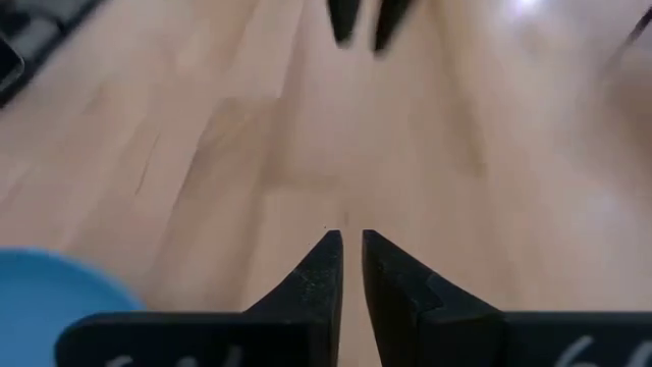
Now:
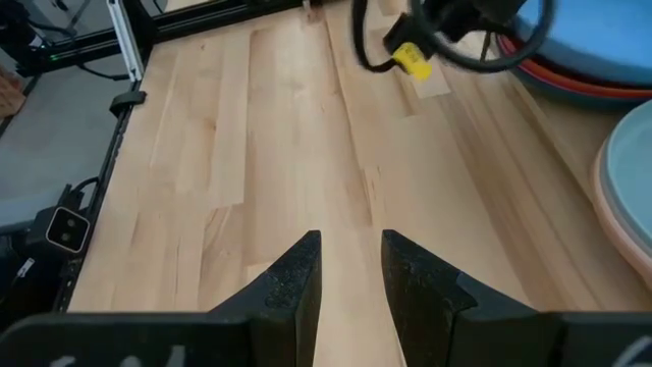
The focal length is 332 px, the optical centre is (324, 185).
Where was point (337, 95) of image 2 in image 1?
[432, 14]
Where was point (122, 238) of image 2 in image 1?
[72, 101]
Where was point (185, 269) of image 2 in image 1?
[162, 168]
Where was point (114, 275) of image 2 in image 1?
[38, 148]
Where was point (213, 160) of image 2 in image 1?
[243, 41]
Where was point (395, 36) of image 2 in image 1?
out of view
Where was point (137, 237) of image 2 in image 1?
[96, 105]
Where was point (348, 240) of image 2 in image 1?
[444, 190]
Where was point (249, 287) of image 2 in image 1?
on the gripper
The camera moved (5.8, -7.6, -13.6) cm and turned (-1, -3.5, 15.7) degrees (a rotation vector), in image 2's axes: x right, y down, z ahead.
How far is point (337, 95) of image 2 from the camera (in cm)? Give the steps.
Match in image 1: (432, 14)
Lens distortion: small
With the camera's turn undone = (432, 14) rotated by (1, 3.5, -15.7) degrees = (403, -23)
Disparity in y = -23 - 95 = -118 px
Pixels from centre = -23 - 185 = -208 px
Depth = (focal length * move down - pixels from centre * move ahead) / disparity = (332 * (-7.6) - (-208) * (-13.6)) / (-118) = (-2523.2 - 2828.8) / (-118) = -5352 / (-118) = 45.4 cm
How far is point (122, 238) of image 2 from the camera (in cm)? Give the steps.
Match in image 1: (72, 101)
Lens distortion: small
With the camera's turn undone = (72, 101) rotated by (1, 3.5, -15.7) degrees = (89, 165)
Disparity in y = 165 - 238 = -73 px
Pixels from centre = 165 - 185 = -20 px
Depth = (focal length * move down - pixels from centre * move ahead) / disparity = (332 * (-7.6) - (-20) * (-13.6)) / (-73) = (-2523.2 - 272) / (-73) = -2795.2 / (-73) = 38.3 cm
